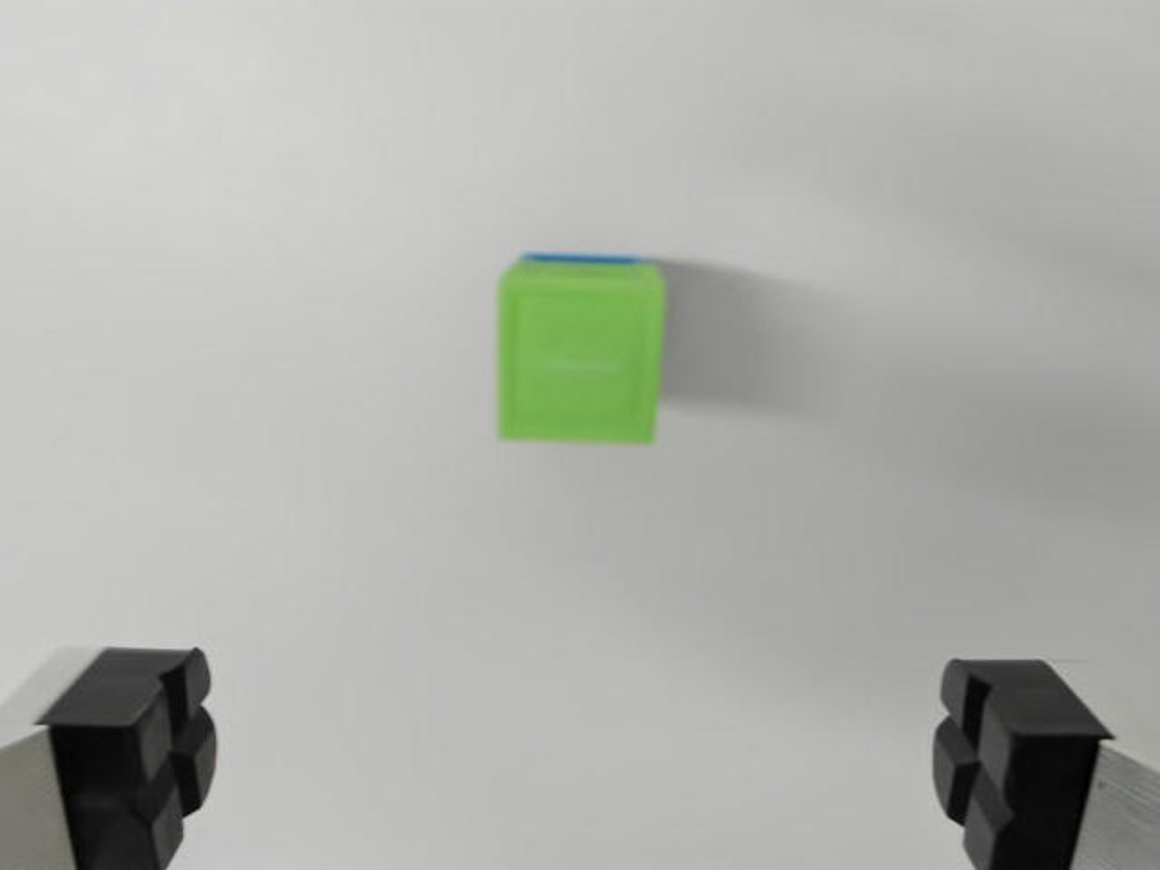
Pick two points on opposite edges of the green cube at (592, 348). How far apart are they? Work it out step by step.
True span ≈ 5.3 cm
Endpoints: (499, 346), (660, 351)
Span in pixels = √((660 − 499)² + (351 − 346)²) = 161 px
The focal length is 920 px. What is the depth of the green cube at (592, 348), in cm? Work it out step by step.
Depth = focal length × true span ÷ span in pixels = 920 × 5.3 ÷ 161 = 30.3 cm
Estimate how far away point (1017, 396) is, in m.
0.408
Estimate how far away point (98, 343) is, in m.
0.404
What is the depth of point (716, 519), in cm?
42.5
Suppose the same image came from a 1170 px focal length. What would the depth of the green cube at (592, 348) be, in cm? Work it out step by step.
Depth = focal length × true span ÷ span in pixels = 1170 × 5.3 ÷ 161 = 38.5 cm
